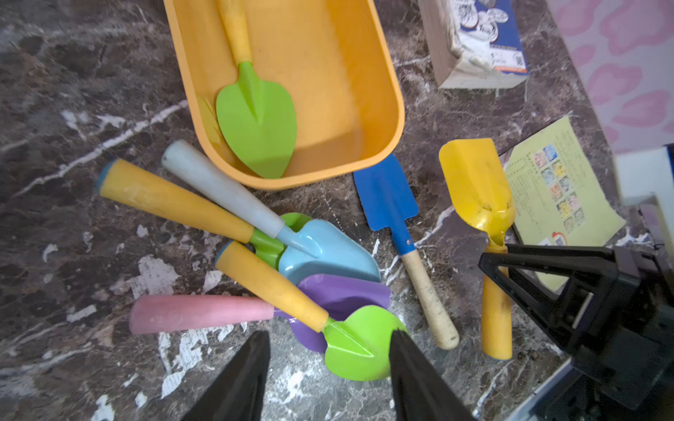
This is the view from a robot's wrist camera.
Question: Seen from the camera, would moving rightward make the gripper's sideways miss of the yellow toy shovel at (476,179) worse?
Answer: no

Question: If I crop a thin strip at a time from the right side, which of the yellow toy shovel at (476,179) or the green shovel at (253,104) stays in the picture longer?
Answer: the green shovel

